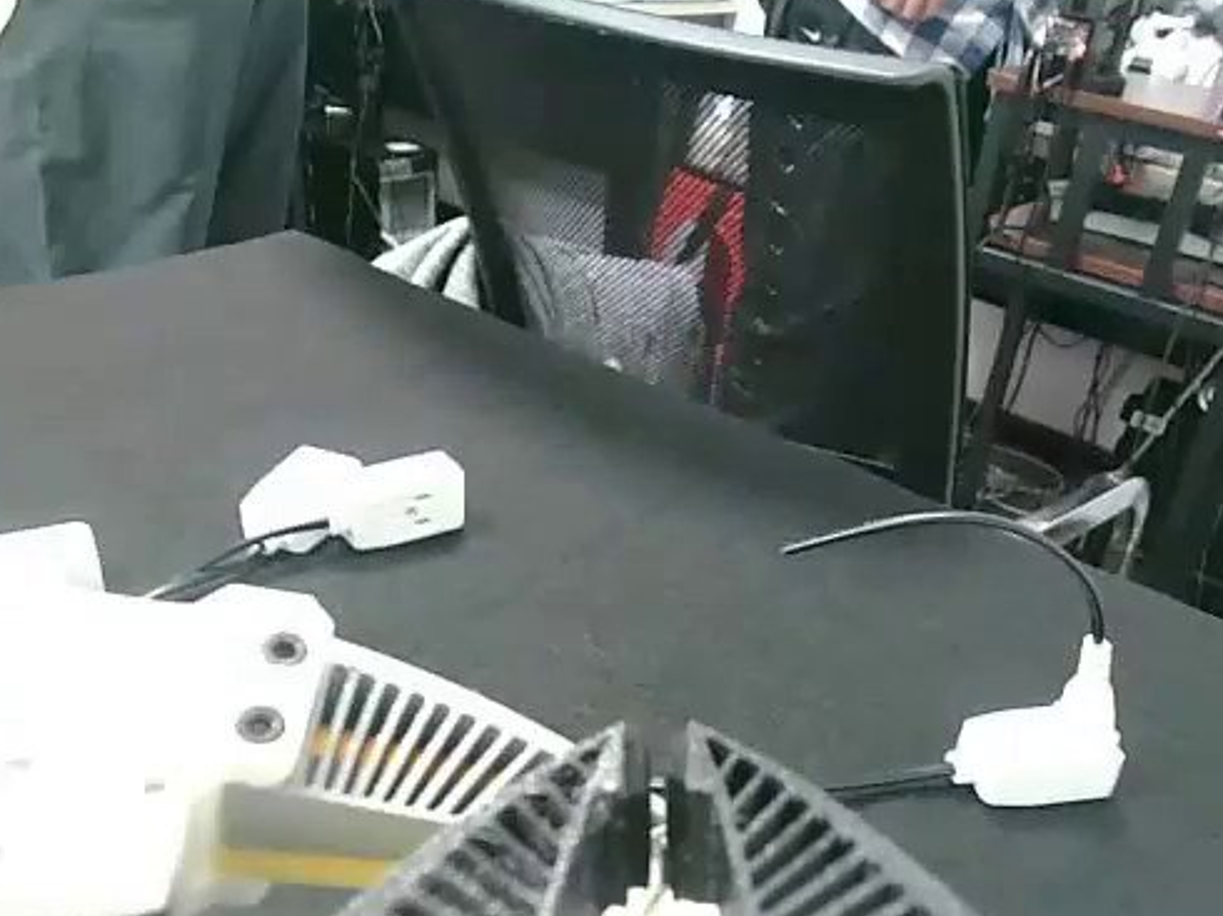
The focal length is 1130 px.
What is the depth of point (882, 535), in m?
0.521
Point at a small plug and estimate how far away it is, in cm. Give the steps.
Pixel: (1057, 752)
Edge pixels: (959, 733), (1115, 716)
Size in pixels = √((1115 − 959)² + (733 − 716)²) = 157 px
Real size ≈ 5.3 cm
Distance = focal length × real size / size in pixels = 1130 × 5.3 / 157 = 38.1 cm
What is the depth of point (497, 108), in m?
0.739
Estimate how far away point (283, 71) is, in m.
1.181
